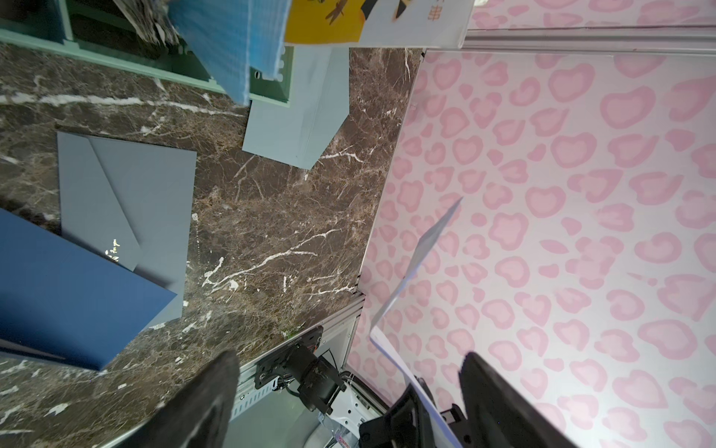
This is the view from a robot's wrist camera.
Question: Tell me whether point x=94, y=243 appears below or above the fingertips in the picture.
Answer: In the picture, point x=94, y=243 is above the fingertips.

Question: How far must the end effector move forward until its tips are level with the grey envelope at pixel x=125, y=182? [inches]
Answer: That'd be 7in.

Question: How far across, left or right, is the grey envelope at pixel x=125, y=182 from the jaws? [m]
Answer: From here, 0.23m left.

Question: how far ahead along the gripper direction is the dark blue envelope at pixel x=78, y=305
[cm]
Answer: 13cm from the fingertips.

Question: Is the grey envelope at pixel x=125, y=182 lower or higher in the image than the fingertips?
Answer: The grey envelope at pixel x=125, y=182 is higher in the image.

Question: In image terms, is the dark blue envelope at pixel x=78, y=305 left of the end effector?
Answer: Yes.

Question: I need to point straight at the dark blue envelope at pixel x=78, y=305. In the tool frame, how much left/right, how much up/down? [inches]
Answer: Go 11in left and 4in down.

